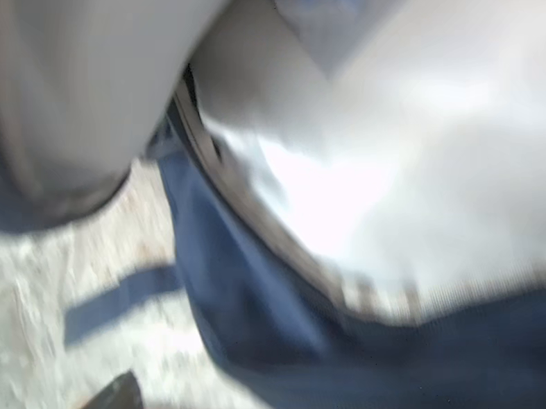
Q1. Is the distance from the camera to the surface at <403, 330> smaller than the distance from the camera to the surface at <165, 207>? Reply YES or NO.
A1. YES

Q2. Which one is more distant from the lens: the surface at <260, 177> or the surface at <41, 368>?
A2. The surface at <41, 368>

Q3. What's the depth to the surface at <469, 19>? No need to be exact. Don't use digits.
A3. Sixteen centimetres

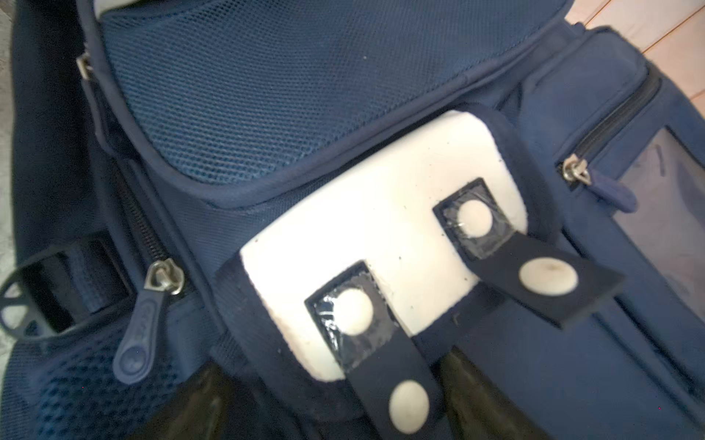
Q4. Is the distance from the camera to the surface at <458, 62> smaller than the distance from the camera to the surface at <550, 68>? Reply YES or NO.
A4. YES

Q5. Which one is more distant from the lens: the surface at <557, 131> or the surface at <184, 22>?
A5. The surface at <557, 131>

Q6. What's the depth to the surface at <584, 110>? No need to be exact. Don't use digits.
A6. Thirteen centimetres

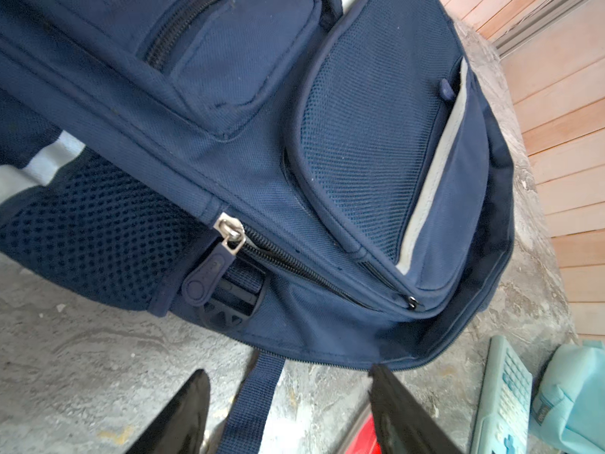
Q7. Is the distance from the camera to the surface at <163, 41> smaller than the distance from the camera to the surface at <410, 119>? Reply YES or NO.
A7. YES

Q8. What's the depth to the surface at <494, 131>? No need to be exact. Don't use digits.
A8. Twenty-eight centimetres

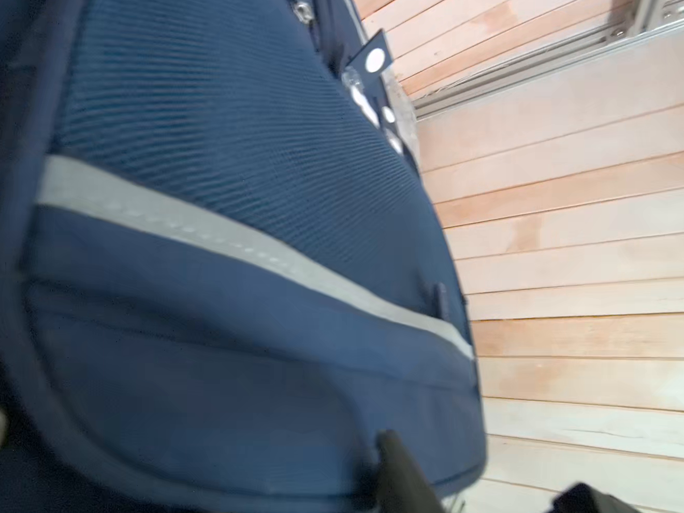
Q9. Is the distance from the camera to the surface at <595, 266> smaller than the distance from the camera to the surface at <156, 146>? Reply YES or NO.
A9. NO

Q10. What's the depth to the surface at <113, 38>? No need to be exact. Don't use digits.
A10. Six centimetres

